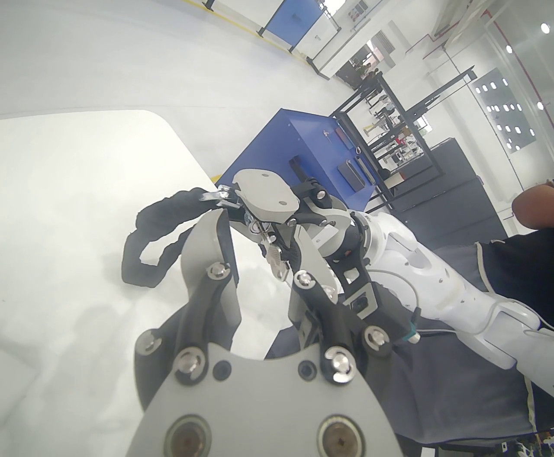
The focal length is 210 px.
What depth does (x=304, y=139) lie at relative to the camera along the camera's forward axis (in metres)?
0.597

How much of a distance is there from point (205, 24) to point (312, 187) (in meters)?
3.566

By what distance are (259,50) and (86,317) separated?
442.7cm

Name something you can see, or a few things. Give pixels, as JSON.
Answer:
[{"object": "silver key", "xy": [275, 260]}]

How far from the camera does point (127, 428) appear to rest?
0.235m

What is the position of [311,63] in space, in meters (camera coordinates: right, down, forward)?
(1.182, -4.565, 5.543)

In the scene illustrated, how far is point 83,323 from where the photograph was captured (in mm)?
256

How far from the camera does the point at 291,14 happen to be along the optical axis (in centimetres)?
378.1

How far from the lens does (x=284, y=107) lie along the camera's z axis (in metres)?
2.911

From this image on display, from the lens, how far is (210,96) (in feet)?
5.959

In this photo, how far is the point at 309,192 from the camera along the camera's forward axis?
0.175 metres

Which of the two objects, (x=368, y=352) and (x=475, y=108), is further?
(x=475, y=108)

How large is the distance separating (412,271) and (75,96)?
161.3 centimetres

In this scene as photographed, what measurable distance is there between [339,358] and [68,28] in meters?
2.157

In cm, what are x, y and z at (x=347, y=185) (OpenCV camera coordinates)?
(27.5, -14.9, 72.1)

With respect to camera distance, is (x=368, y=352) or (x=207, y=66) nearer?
(x=368, y=352)

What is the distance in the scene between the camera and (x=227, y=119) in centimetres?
183.9

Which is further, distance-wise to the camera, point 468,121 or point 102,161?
point 468,121
